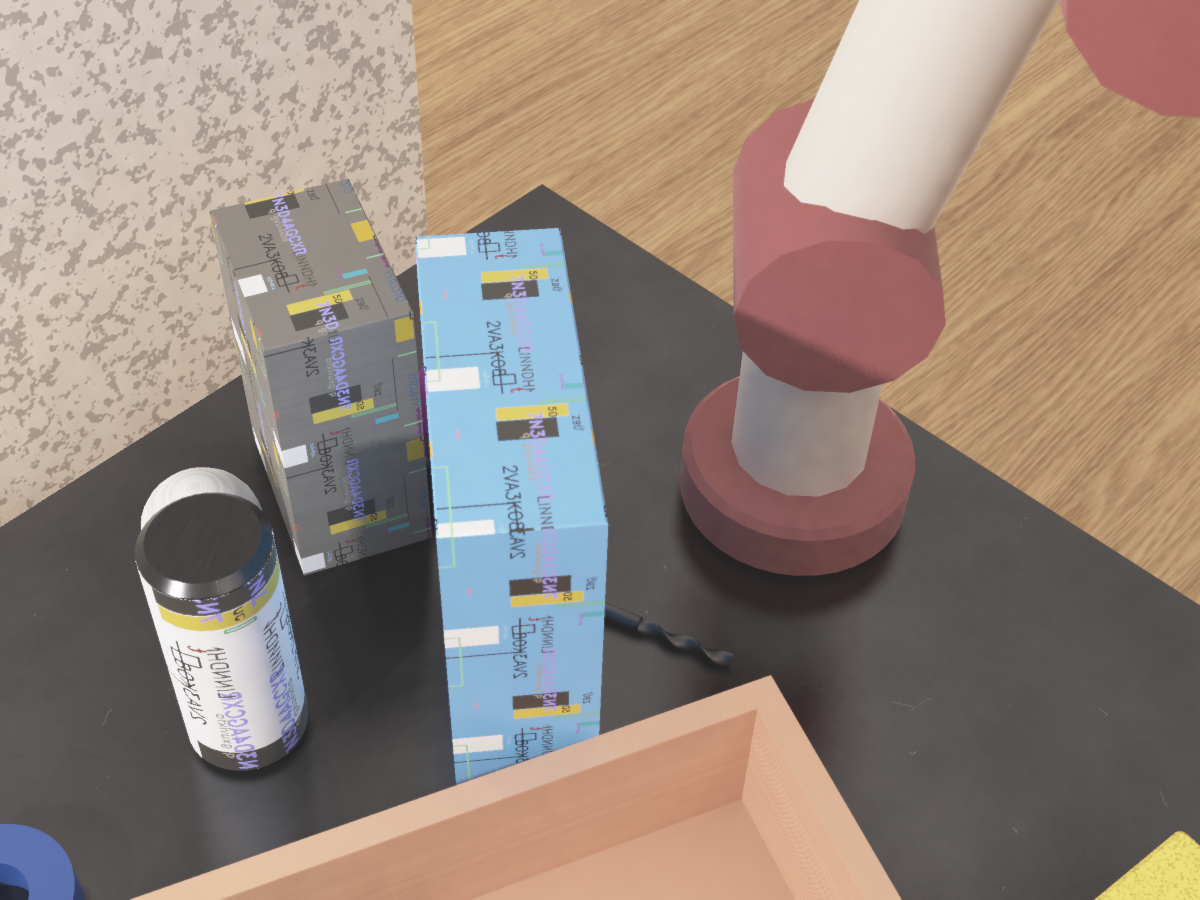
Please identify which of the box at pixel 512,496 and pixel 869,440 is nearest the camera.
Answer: The box at pixel 512,496.
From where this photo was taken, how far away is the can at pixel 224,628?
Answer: 637 mm.
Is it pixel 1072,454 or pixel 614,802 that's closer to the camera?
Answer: Pixel 614,802.
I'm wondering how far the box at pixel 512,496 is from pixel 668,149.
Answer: 1637 mm.
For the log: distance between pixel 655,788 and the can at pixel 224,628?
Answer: 186 mm.
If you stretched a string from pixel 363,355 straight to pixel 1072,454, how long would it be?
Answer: 1259 mm.
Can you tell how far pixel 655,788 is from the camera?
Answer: 673 mm.
